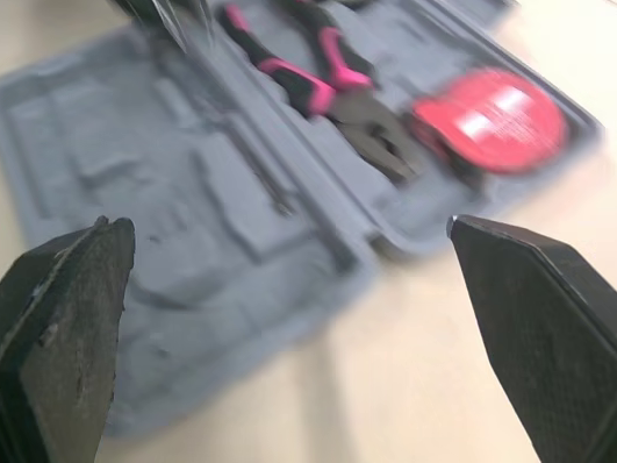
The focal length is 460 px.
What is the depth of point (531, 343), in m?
0.071
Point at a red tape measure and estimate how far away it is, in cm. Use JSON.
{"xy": [492, 116], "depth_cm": 21.4}
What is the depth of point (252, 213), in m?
0.200
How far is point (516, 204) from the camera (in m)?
0.203
